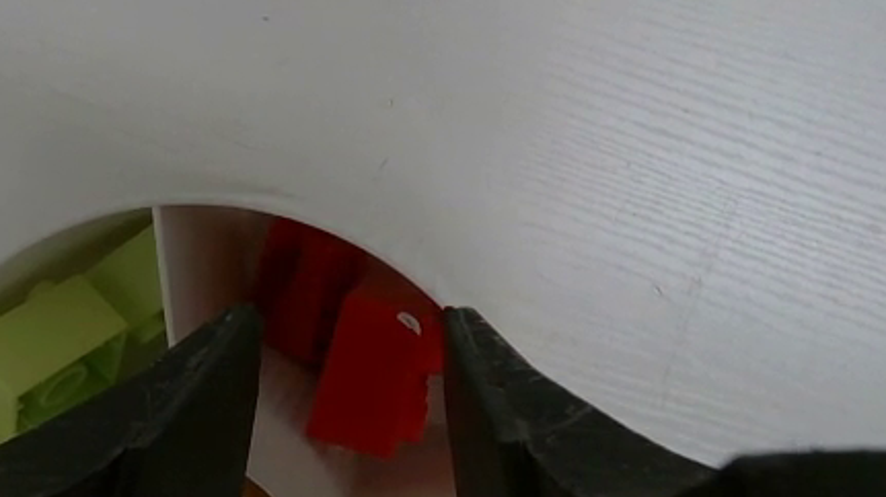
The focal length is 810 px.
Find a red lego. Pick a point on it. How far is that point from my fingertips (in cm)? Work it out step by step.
Where the fingertips would meet: pixel (344, 323), depth: about 14.9 cm
Red lego: pixel (373, 407), depth: about 16.7 cm
Forward = object depth - fingertip depth = 16.7 - 14.9 = 1.8 cm
Right of the fingertips: about 0.5 cm
Down from the fingertips: about 1.9 cm
Straight-line distance = sqrt(forward^2 + right^2 + down^2) = sqrt(1.8^2 + 0.5^2 + 1.9^2) = 2.7 cm
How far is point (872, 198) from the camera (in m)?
0.247
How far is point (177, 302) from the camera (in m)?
0.170
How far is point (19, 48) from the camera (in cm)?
26.3
